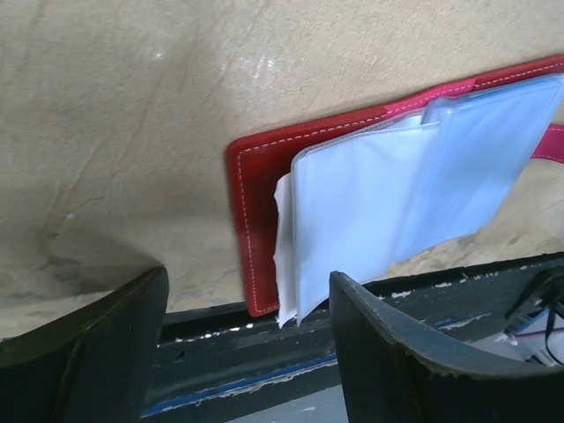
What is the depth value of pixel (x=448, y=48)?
13.6 cm
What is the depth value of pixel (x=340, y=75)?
12.3 cm
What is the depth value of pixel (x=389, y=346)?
7.8 cm
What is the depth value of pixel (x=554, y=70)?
16.5 cm
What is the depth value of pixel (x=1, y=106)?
8.5 cm
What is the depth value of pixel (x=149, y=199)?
12.1 cm
